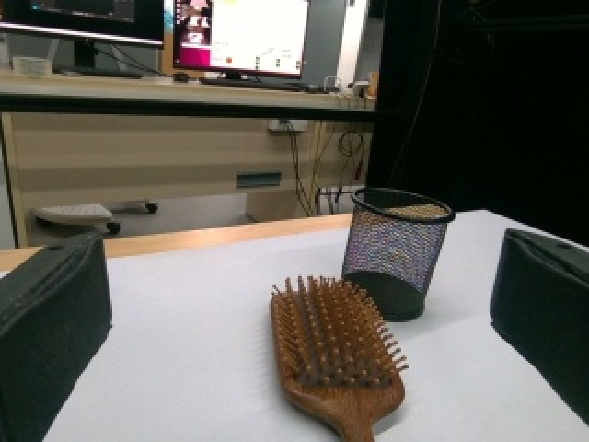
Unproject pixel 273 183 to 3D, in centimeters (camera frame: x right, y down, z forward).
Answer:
(-9.6, -16.4, 173.9)

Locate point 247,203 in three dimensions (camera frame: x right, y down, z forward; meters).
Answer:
(-0.279, -0.102, 2.335)

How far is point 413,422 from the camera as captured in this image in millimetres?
253

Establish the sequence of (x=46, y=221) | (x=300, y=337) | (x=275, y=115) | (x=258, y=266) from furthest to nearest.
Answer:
1. (x=46, y=221)
2. (x=275, y=115)
3. (x=258, y=266)
4. (x=300, y=337)

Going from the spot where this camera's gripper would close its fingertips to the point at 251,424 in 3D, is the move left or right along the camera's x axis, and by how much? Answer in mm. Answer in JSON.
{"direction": "left", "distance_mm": 25}

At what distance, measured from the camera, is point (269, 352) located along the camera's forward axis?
29.6 cm

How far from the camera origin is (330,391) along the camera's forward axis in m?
0.244

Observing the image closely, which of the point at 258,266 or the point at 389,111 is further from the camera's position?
the point at 389,111

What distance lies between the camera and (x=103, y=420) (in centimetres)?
21.8

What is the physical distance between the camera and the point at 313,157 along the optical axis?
1789 millimetres

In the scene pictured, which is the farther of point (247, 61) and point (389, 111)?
point (247, 61)

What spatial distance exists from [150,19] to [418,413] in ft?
5.692

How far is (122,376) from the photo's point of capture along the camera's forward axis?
250mm

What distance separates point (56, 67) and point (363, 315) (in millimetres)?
1470

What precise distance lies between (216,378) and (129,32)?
1.652m

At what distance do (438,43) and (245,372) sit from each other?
142.5 cm

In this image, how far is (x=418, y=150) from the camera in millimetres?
1534

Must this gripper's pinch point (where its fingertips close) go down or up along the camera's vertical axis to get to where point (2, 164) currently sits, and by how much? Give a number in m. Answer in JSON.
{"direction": "up", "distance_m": 0.178}

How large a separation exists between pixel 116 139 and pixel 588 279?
4.730 ft

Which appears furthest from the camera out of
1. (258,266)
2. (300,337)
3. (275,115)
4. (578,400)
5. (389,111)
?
(389,111)

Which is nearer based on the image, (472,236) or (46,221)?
(472,236)

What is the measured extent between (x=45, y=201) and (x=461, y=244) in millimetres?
1272

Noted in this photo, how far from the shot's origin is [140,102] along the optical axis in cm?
102.3

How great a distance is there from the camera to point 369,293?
359mm

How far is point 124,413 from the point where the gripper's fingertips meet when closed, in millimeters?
182

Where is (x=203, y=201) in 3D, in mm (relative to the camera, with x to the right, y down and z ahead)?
(-578, -122, 2484)

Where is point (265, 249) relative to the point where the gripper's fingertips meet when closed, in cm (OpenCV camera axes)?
(-3.3, 2.6, 35.2)
